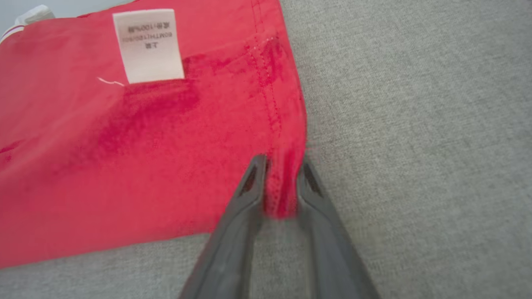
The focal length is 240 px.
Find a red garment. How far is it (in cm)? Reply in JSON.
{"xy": [111, 161], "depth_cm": 11.6}
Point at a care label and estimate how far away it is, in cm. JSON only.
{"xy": [146, 27], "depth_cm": 10.9}
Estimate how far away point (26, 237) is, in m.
0.110
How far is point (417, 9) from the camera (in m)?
0.140
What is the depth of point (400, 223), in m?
0.088
